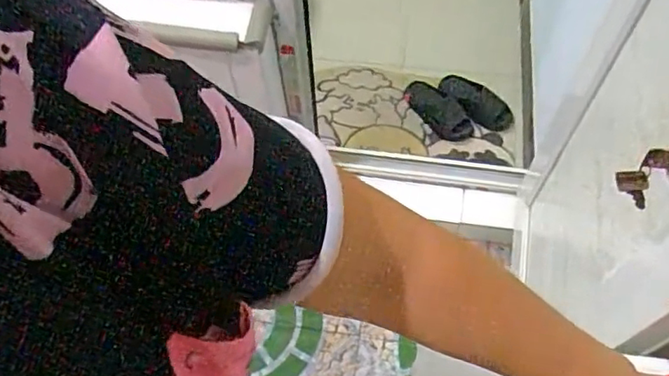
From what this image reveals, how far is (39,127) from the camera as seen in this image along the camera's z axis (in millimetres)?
191

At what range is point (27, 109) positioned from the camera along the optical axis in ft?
0.614

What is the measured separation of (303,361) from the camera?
1.325 m

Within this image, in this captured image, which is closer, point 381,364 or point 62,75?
point 62,75

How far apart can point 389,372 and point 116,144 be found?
118.0cm

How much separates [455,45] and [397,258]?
145.9cm

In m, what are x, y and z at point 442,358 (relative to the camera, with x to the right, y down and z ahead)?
(0.242, 0.382, 1.253)

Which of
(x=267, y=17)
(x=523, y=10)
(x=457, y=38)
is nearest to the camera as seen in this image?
(x=267, y=17)

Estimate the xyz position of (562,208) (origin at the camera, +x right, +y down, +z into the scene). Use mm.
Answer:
(533, 48, 1307)

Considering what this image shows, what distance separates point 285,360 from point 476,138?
32.06 inches

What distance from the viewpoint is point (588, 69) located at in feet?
4.621

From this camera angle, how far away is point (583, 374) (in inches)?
14.14

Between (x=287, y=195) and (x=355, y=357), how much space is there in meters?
1.100

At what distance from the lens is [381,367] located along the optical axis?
128.7 centimetres

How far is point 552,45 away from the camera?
1.436 m

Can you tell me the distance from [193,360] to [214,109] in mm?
129

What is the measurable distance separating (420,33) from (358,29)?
8.04 inches

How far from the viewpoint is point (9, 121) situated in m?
0.185

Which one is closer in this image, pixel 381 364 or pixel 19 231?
pixel 19 231

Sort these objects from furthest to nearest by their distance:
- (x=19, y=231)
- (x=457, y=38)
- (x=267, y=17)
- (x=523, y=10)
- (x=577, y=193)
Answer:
(x=457, y=38), (x=523, y=10), (x=577, y=193), (x=267, y=17), (x=19, y=231)

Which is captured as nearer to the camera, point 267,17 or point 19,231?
point 19,231

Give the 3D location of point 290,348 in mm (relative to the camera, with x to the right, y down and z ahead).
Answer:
(-104, 383, 1333)

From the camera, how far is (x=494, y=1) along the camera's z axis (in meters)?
1.565
